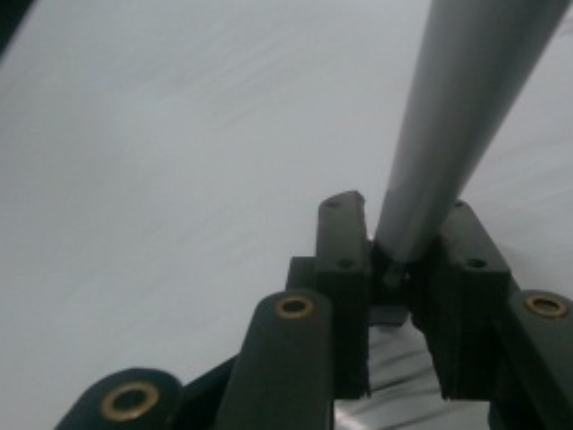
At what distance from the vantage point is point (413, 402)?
0.366ft

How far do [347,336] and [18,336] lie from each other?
7.45 inches

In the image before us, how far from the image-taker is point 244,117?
18.0 cm

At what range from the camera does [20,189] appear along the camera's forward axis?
265 mm

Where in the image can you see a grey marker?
[473,84]

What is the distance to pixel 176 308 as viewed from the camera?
168mm

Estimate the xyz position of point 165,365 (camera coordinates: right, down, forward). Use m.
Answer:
(-0.039, 0.049, 0.162)

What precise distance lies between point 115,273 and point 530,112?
0.519 ft

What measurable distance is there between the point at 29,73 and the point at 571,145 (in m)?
0.309

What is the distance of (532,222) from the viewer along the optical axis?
10.8 cm

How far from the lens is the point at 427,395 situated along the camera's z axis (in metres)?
0.110

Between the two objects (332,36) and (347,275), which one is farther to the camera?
(332,36)

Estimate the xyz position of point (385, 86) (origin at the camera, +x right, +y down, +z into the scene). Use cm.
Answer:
(3.1, -4.1, 14.7)

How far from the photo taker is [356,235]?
0.292 ft

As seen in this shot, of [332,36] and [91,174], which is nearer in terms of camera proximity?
[332,36]

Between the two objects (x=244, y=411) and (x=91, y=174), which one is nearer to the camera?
(x=244, y=411)

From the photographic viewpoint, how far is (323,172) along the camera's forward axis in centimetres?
15.0

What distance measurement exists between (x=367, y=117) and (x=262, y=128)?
0.043 metres
